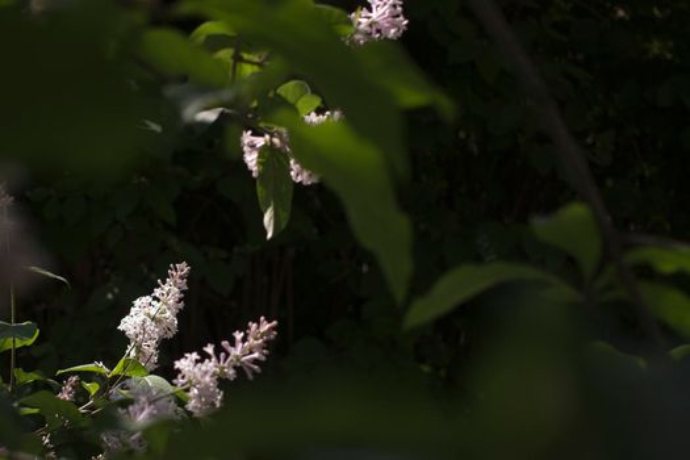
Looking at this photo, what's the depth of the green leaf at (358, 191) (cm)? Return JSON.
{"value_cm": 68.9}
